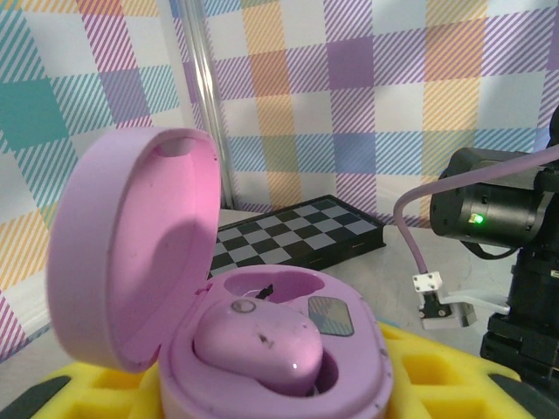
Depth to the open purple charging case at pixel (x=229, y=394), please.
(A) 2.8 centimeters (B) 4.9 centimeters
B
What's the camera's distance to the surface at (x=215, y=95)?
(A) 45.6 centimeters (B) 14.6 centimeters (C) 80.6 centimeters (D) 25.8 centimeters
C
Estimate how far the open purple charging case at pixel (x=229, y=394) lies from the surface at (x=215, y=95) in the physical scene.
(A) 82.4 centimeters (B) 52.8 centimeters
A
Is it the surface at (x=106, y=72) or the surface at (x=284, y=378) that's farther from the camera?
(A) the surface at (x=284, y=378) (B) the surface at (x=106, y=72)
B
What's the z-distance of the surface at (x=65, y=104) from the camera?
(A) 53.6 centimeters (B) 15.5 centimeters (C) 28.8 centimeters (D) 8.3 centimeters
A
